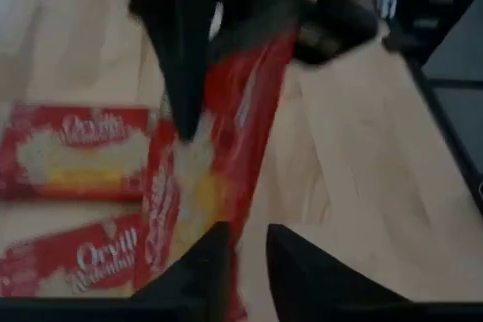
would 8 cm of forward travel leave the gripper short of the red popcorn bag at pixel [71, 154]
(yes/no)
yes
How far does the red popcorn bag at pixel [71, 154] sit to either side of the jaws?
left by 14.4 cm
